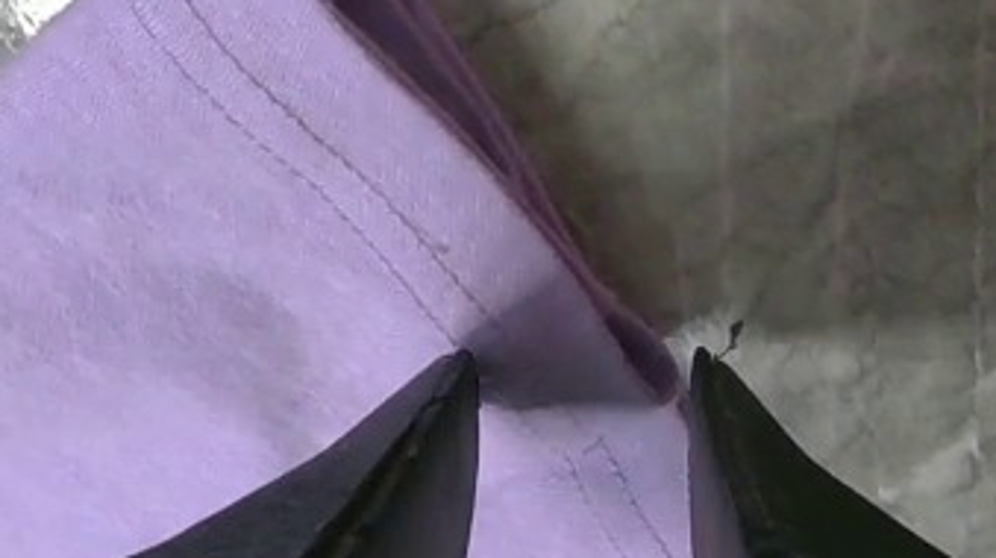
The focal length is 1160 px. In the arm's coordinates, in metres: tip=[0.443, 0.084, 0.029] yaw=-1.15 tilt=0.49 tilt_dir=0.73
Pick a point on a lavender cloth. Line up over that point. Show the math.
Lavender cloth: at (239, 192)
Spot straight below the gripper: (589, 359)
Gap right in the image ~ -0.044 m
Gap up in the image ~ 0.024 m
Image right, in the arm's axes = (cos(yaw), sin(yaw)) = (cos(-1.15), sin(-1.15)) = (0.408, -0.913)
Image up, in the arm's axes = (-sin(yaw), cos(yaw)) = (0.913, 0.408)
Move = gap right * image right + gap up * image up = -0.044 * (0.408, -0.913) + 0.024 * (0.913, 0.408) = (0.004, 0.050) m
Target = tip + move = (0.443, 0.084) + (0.004, 0.050) = (0.447, 0.134) m
Distance to move = sqrt(0.004**2 + 0.050**2) = 0.050 m
Lined up before moving (within 0.02 m)? 0.050 >= 0.02, so no
